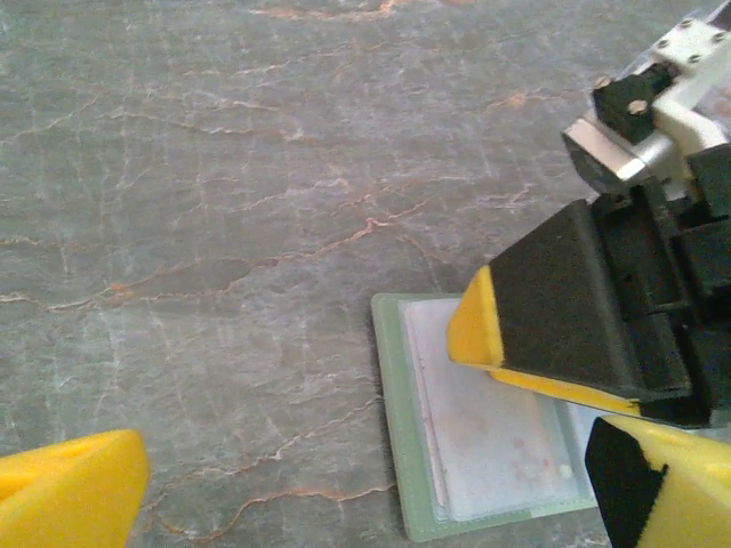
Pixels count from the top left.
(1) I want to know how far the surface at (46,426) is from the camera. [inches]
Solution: 6.6 in
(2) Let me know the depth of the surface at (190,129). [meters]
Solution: 0.238 m
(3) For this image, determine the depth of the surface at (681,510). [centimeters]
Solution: 6.7 cm
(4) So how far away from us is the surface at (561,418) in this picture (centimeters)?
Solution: 20.9 cm
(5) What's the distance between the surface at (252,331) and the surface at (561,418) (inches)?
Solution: 5.8 in
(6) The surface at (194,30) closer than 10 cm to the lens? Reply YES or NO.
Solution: NO
